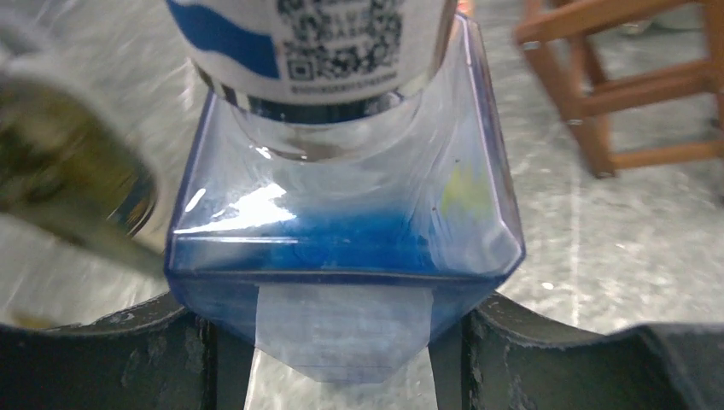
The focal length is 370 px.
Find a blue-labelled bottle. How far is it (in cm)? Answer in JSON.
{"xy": [345, 237], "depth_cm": 6.4}
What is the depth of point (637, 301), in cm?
36.2
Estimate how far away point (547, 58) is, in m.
0.286
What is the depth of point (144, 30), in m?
0.449
